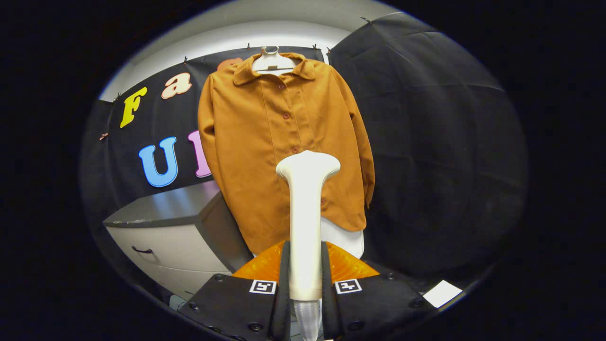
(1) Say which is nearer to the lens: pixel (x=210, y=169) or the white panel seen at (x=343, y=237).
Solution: Pixel (x=210, y=169)
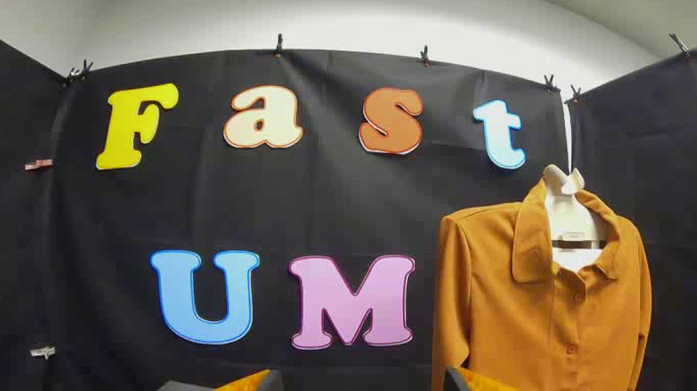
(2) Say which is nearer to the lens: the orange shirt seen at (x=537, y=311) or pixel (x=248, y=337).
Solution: The orange shirt seen at (x=537, y=311)
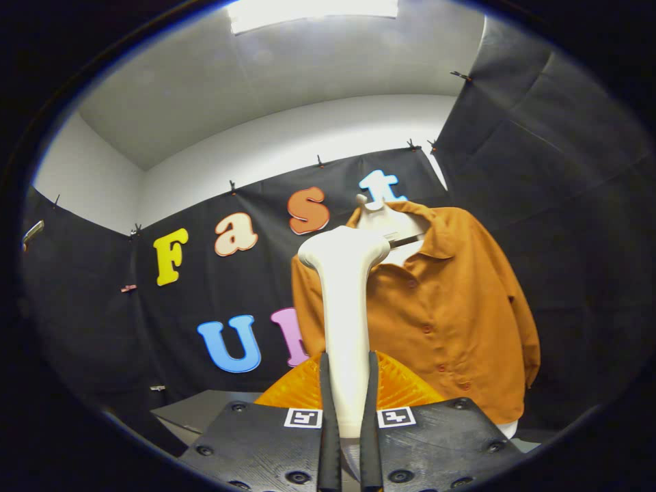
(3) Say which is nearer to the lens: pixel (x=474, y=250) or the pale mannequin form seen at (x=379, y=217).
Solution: Pixel (x=474, y=250)
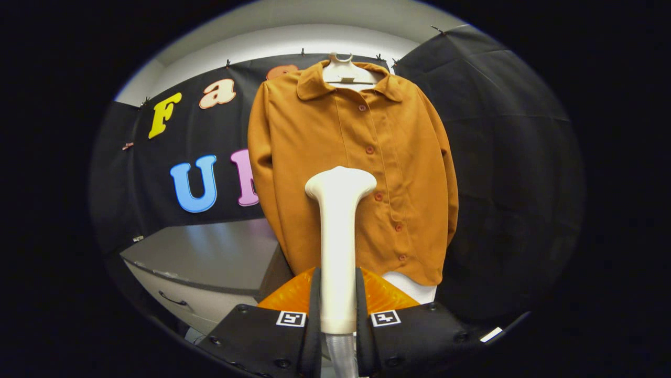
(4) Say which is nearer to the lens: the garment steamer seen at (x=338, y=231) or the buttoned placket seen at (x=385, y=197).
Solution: The garment steamer
